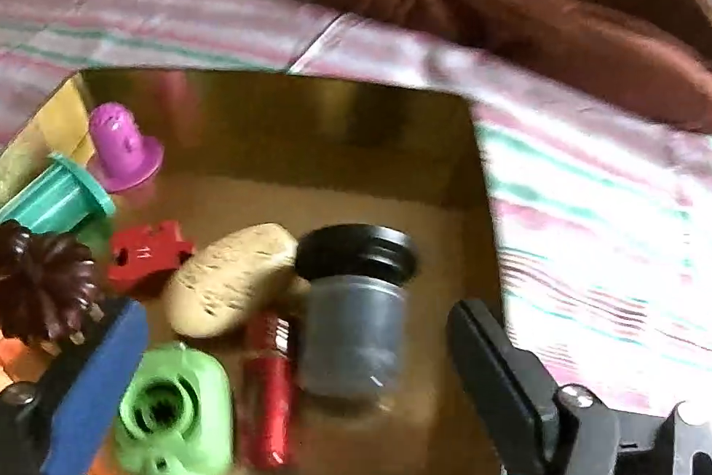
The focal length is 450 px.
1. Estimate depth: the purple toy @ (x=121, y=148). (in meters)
0.260m
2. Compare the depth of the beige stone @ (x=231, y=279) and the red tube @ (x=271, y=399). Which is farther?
the beige stone
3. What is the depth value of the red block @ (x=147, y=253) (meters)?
0.219m
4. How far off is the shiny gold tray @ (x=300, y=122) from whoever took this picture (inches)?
11.4in
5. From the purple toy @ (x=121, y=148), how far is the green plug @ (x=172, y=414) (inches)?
6.5in
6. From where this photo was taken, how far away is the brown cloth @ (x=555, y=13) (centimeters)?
34.8cm
